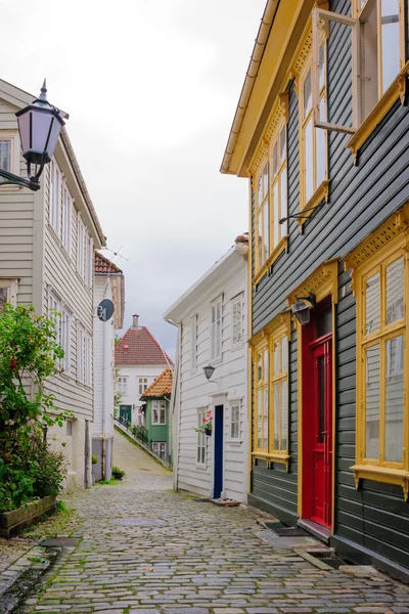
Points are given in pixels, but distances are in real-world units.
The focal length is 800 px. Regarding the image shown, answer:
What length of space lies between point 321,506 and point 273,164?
18.8 feet

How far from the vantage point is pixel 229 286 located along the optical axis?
56.6 feet

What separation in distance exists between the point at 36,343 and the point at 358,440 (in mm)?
5590

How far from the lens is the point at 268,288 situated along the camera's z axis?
13.1 meters

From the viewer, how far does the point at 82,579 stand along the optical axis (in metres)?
6.63

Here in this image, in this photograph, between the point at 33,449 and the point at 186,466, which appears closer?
the point at 33,449

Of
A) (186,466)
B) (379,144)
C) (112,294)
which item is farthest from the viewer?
(112,294)

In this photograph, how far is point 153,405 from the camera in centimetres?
4997

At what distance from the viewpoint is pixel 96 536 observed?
9594 millimetres

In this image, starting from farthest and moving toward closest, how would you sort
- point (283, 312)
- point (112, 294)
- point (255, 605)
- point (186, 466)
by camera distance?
point (112, 294), point (186, 466), point (283, 312), point (255, 605)

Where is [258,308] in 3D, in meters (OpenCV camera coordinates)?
(0.96, 0.03, 14.20)

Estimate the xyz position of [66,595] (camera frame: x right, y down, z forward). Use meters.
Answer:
(-1.04, 2.17, 6.01)

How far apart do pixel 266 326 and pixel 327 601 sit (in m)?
7.19

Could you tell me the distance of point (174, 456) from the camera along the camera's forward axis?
78.1ft

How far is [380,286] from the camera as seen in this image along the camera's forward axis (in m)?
6.92

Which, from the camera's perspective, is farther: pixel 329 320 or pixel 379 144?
pixel 329 320

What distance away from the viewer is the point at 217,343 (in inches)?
727

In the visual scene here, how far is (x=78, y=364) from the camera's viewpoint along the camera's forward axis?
20656 millimetres

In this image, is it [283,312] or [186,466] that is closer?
[283,312]

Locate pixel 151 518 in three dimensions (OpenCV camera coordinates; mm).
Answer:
(-799, 3202, 12094)

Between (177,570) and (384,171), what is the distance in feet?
12.9

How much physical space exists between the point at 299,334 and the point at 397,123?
428 cm

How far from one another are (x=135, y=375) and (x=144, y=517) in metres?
53.0
